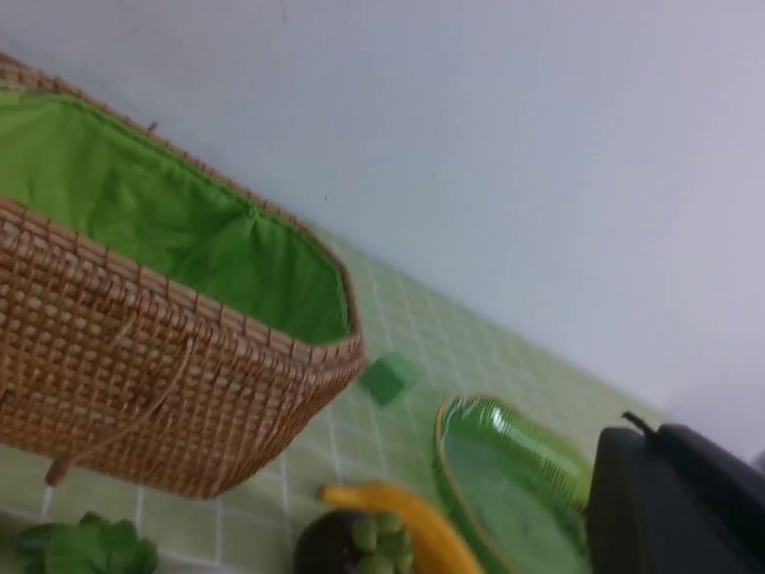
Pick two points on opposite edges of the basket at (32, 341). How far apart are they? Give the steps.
Real span ~ 19.5 cm
Edges: (19, 447), (161, 139)
Span in the image = sqrt((161 - 19)**2 + (447 - 139)**2) = 339 px
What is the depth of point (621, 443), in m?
0.11
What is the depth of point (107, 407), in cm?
35.4
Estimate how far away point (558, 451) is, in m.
0.70
